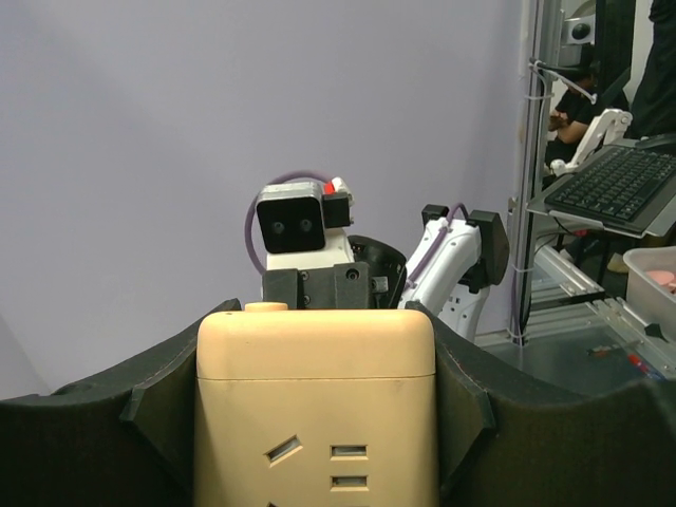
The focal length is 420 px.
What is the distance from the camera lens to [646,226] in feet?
1.889

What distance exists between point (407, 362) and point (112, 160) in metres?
0.738

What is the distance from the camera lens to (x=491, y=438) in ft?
0.212

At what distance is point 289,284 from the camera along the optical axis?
23.8 cm

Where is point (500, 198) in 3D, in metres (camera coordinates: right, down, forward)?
(0.302, -0.115, 0.787)

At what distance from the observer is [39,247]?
0.751 meters

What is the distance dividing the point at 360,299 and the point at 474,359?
140 millimetres

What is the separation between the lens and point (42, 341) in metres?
0.850

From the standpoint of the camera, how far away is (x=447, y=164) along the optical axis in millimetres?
744

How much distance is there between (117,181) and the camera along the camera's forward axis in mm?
703

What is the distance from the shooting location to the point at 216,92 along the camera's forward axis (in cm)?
64.8

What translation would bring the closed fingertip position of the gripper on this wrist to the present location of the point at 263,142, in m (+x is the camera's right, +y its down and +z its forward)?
(-0.124, -0.214, 0.545)

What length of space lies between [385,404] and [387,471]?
15 millimetres

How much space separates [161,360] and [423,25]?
0.677 metres

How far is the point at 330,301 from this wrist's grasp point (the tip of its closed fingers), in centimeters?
9.1

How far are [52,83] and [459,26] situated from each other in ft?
2.060

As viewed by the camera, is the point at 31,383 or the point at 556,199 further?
the point at 31,383

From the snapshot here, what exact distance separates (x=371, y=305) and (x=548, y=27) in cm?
58.1

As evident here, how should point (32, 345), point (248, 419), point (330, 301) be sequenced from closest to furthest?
point (248, 419), point (330, 301), point (32, 345)

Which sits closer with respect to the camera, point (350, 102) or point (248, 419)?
point (248, 419)

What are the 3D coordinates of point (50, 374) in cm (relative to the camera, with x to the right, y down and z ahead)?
(-63.5, 25.2, 89.1)

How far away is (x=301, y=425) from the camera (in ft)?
0.295

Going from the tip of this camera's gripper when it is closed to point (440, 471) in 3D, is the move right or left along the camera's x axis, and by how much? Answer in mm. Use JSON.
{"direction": "right", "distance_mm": 30}

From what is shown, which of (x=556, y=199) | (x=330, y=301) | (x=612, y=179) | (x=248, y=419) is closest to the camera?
(x=248, y=419)

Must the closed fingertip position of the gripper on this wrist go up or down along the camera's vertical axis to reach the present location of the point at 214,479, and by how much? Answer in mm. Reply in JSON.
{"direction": "down", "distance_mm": 30}

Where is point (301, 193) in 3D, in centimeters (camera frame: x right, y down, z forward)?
(-2.5, -4.0, 25.6)

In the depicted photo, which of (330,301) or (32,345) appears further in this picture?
(32,345)
